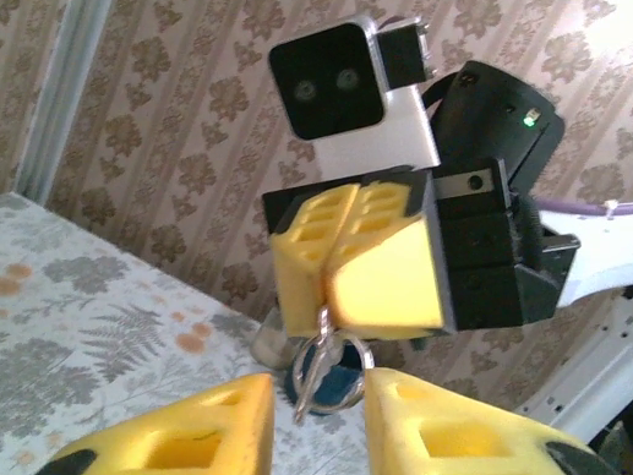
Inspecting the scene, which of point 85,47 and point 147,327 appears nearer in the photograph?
point 147,327

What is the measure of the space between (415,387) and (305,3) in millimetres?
716

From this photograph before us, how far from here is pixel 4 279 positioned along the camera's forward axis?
584 mm

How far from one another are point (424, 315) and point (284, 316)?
0.043 m

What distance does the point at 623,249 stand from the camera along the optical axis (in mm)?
341

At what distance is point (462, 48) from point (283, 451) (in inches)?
23.18

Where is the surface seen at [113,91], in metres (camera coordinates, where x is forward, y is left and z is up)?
(0.769, 0.335, 0.241)

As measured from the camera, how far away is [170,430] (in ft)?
0.236

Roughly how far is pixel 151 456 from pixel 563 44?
76.1cm

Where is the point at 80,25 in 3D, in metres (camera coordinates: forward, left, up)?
(0.725, 0.371, 0.333)

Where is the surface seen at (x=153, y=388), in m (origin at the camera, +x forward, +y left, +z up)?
(0.544, 0.185, -0.172)

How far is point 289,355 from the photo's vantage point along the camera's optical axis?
2.219 feet

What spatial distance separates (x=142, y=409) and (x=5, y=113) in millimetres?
504

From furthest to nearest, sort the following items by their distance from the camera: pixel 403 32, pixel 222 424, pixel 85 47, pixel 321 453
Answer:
pixel 85 47 → pixel 321 453 → pixel 403 32 → pixel 222 424

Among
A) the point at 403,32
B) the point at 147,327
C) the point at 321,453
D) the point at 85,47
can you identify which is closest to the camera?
the point at 403,32

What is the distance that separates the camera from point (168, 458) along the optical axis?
0.074 metres

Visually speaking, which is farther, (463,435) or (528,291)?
(528,291)

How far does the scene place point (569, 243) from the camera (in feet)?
0.991

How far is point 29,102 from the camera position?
735mm

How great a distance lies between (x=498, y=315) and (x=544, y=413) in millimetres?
339

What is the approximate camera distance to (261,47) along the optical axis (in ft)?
2.354

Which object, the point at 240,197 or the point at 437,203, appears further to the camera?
the point at 240,197

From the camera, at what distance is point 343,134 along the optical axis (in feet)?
0.651
